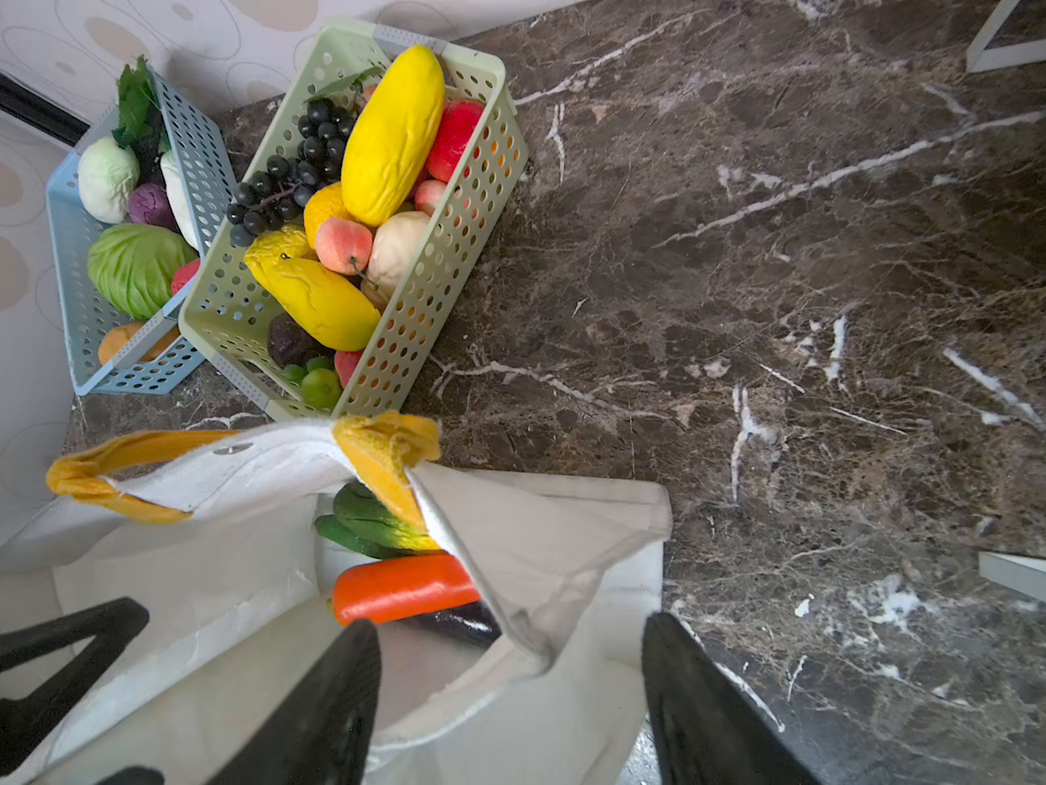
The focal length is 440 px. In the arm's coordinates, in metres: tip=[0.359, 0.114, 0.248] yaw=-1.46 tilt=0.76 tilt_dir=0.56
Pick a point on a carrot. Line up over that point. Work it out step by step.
Carrot: at (405, 587)
Where the gripper would land: (636, 530)
Offset right in the picture: about -0.145 m
Offset up in the picture: about -0.032 m
Picture right, in the arm's axes = (cos(yaw), sin(yaw)) = (cos(-1.46), sin(-1.46)) = (0.111, -0.994)
Picture up, in the arm's axes = (-sin(yaw), cos(yaw)) = (0.994, 0.111)
Move = offset right * picture right + offset up * picture up = -0.145 * (0.111, -0.994) + (-0.032) * (0.994, 0.111) = (-0.048, 0.141) m
Goal = tip + move = (0.359, 0.114) + (-0.048, 0.141) = (0.311, 0.255) m
Length of the move = sqrt((-0.048)^2 + 0.141^2) = 0.149 m
Already lined up (within 0.02 m)? 0.149 >= 0.02, so no
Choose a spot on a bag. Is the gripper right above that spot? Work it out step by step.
Bag: at (227, 497)
Where the gripper would land: (636, 530)
Offset right in the picture: about -0.165 m
Offset up in the picture: about 0.025 m
Picture right, in the arm's axes = (cos(yaw), sin(yaw)) = (cos(-1.46), sin(-1.46)) = (0.111, -0.994)
Picture up, in the arm's axes = (-sin(yaw), cos(yaw)) = (0.994, 0.111)
Move = offset right * picture right + offset up * picture up = -0.165 * (0.111, -0.994) + 0.025 * (0.994, 0.111) = (0.007, 0.167) m
Goal = tip + move = (0.359, 0.114) + (0.007, 0.167) = (0.366, 0.281) m
Length of the move = sqrt(0.007^2 + 0.167^2) = 0.167 m
Lined up (within 0.02 m)? 0.167 >= 0.02, so no
